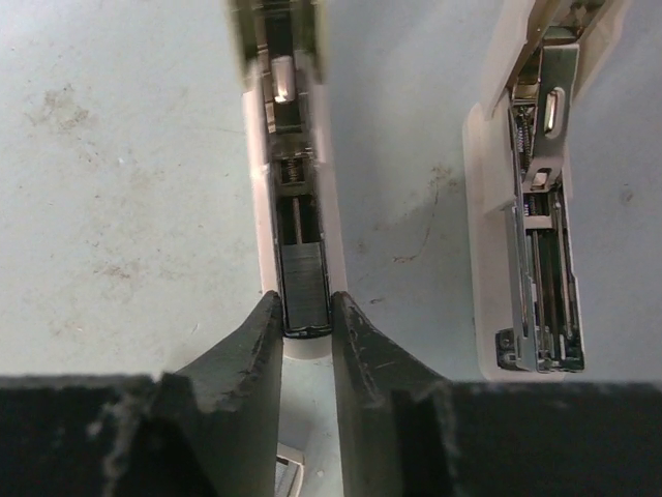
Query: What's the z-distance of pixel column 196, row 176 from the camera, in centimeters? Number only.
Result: 16.6
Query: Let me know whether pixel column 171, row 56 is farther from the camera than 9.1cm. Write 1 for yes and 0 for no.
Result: 1
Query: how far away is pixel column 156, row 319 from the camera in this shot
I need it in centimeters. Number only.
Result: 15.9
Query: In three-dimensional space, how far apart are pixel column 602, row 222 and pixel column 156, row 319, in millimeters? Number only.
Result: 170
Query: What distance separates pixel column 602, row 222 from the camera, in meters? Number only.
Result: 0.172
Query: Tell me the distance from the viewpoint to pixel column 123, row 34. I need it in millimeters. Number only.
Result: 172
